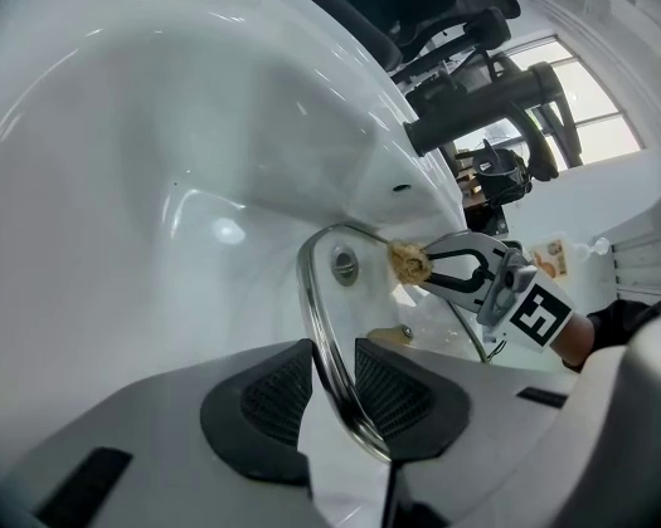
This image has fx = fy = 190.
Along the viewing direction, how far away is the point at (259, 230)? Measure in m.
It's roughly 0.168 m from the lens.
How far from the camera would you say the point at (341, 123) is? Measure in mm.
Estimated at 116 mm.
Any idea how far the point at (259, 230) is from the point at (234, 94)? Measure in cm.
About 11.1 cm, straight-line.
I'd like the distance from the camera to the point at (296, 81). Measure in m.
Around 0.083 m.
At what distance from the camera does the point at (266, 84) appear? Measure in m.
Roughly 0.079 m from the viewpoint.
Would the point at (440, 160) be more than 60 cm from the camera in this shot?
nope
